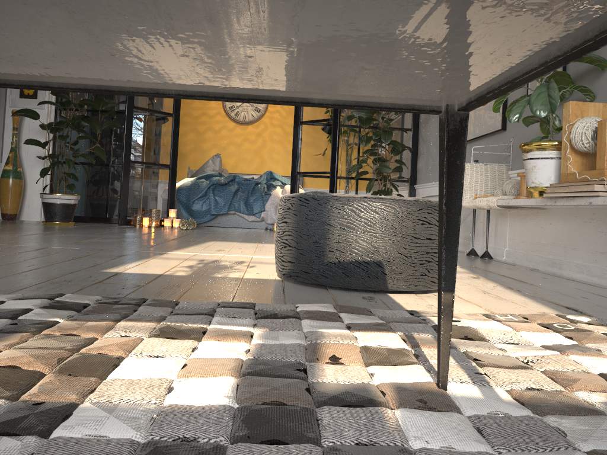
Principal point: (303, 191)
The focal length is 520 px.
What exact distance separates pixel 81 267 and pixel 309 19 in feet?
6.37

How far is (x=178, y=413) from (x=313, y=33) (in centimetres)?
49

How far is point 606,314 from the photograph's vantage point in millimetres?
1645

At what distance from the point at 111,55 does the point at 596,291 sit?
2235 mm

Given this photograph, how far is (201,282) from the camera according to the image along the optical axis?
1.87m

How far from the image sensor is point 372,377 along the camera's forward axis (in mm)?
867

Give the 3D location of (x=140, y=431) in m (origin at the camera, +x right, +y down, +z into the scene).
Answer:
(-0.19, 0.28, 0.61)

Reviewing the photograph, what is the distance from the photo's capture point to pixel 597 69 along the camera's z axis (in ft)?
8.50

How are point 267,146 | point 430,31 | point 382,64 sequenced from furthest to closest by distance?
1. point 267,146
2. point 382,64
3. point 430,31

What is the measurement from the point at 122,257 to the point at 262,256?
2.49 feet

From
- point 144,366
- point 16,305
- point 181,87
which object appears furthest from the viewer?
point 16,305

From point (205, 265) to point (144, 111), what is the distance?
3.47m

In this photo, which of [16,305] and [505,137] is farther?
[505,137]

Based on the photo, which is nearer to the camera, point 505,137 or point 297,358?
point 297,358

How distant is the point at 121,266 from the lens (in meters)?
2.20

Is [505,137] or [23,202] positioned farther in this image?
[23,202]

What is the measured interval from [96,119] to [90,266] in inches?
135

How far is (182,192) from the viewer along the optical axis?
617 cm

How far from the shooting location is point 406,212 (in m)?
1.82

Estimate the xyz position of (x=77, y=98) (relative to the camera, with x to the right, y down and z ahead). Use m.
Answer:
(-2.45, -1.02, 5.70)

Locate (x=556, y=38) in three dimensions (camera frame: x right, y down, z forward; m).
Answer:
(0.23, -0.14, 0.48)

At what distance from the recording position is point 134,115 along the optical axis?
5.34 metres

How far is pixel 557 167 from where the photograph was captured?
2.49 meters
